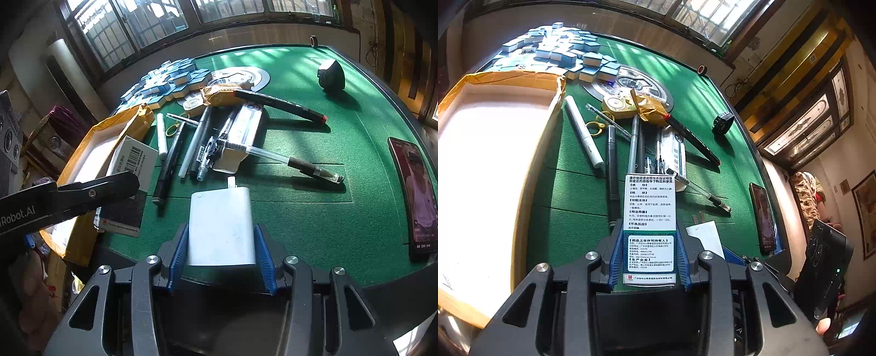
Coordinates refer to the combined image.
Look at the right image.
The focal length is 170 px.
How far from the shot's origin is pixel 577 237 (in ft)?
0.521

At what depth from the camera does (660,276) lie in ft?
0.313

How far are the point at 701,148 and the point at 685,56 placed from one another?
1.355 meters

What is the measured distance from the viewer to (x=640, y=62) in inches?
18.11

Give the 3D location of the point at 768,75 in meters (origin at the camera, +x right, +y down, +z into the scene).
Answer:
(1.166, -1.018, 1.085)

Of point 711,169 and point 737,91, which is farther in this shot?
point 737,91

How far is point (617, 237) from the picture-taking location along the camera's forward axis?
0.095m

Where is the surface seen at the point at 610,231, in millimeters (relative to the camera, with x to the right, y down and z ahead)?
(-42, 56, 178)

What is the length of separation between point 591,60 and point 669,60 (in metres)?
0.471

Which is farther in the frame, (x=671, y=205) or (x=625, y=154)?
(x=625, y=154)

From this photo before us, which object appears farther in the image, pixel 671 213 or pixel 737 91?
pixel 737 91

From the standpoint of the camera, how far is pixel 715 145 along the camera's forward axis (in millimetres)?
373

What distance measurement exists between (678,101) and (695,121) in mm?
75

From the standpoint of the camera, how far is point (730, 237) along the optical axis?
25.3 cm

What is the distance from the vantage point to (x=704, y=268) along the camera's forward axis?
0.071m

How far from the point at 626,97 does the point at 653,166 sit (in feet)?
0.477

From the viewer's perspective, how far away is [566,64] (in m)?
0.267
